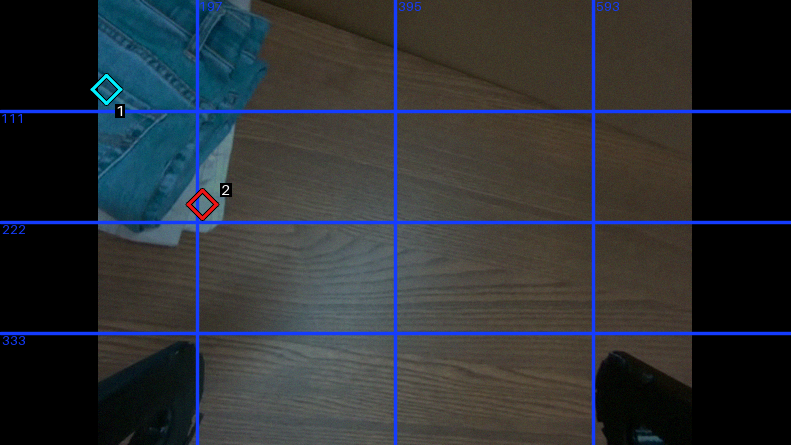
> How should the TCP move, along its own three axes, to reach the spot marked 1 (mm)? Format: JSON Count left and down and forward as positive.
{"left_mm": 244, "down_mm": -19, "forward_mm": 279}
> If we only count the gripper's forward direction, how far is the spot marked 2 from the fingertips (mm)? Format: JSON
{"value_mm": 298}
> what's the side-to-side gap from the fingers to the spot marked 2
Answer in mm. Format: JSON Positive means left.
{"left_mm": 196}
